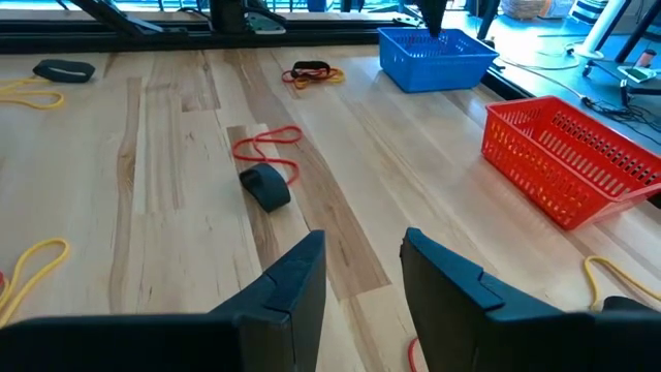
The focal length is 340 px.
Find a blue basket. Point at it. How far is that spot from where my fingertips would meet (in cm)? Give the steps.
Where the fingertips would meet: at (369, 244), depth: about 10.9 cm
Blue basket: at (430, 63), depth: about 45.0 cm
Forward = object depth - fingertip depth = 45.0 - 10.9 = 34.1 cm
Right of the fingertips: about 11.5 cm
Down from the fingertips: about -18.6 cm
Straight-line distance = sqrt(forward^2 + right^2 + down^2) = sqrt(34.1^2 + 11.5^2 + (-18.6)^2) = 40.5 cm
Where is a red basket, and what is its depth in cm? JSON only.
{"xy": [602, 172], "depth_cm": 35.4}
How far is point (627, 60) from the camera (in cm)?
306.3
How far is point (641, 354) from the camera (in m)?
0.035
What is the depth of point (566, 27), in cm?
425.7
